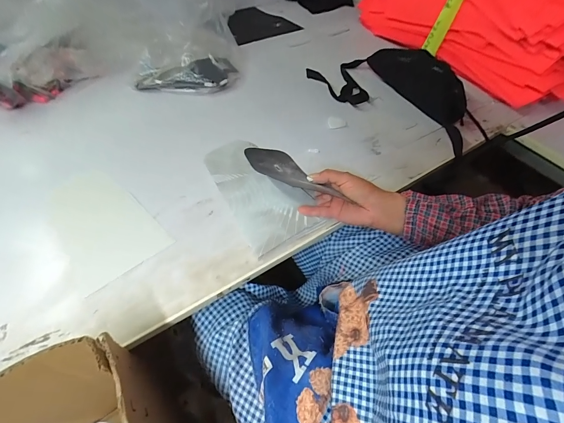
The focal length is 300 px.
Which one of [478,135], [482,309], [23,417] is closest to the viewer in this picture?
[482,309]

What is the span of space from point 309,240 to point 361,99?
1.246 feet

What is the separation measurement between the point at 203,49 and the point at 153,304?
2.387 feet

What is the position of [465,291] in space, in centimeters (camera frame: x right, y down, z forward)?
(16.2, 7.1, 26.0)

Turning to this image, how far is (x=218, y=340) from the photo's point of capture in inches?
16.59

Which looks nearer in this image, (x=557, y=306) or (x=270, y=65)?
(x=557, y=306)

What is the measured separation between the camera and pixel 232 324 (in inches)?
16.98

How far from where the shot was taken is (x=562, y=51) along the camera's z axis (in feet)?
1.919

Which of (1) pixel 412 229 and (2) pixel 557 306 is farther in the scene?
(1) pixel 412 229

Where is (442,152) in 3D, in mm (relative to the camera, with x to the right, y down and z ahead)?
(325, -120, 599)

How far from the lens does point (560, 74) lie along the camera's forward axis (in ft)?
2.027

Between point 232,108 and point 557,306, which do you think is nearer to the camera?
point 557,306

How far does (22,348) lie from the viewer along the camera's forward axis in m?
0.368

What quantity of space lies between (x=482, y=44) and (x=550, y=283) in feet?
2.316

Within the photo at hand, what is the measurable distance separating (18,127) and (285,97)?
640mm

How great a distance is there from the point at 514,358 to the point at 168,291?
0.385 m

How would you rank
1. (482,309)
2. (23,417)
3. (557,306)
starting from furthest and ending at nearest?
1. (23,417)
2. (482,309)
3. (557,306)

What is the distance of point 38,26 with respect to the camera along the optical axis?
0.645 metres

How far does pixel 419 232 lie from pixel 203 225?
13.08 inches

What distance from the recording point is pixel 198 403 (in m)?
0.953

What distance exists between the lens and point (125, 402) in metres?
0.267

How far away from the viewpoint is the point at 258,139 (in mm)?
920

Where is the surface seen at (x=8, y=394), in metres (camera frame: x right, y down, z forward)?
(-0.271, 0.182, 0.292)
